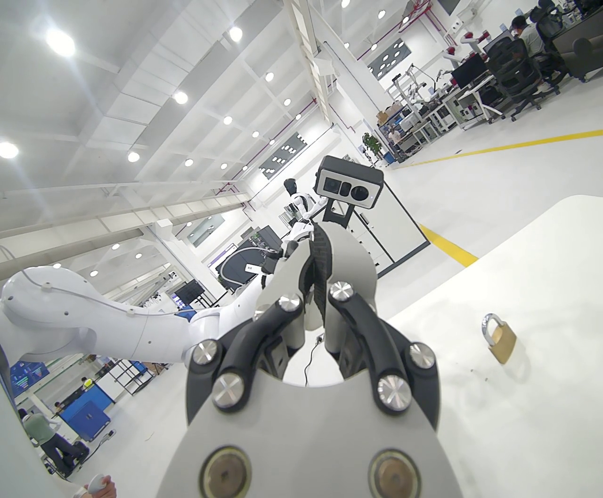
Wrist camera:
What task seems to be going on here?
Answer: The robot seems to be getting ready to pick up the padlock from the white table.
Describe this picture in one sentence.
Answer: A robot gripper is seen up close beside a white table with a brass padlock on it, in a large bright workshop with white robot arms, desks and a few people in the background.
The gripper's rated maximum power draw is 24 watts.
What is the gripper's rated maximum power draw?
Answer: The gripper's rated maximum power draw is 24 watts.
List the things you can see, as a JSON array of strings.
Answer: ["robot gripper", "padlock", "white table", "white robot arm", "camera device", "office chairs", "desks", "ceiling lights", "yellow floor line", "blue cabinet", "plant", "people"]
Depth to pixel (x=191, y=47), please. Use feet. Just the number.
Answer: 10.3
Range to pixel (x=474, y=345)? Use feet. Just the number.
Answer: 1.1
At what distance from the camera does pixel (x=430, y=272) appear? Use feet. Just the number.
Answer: 5.9
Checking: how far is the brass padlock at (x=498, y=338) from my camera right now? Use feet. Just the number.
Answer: 0.9
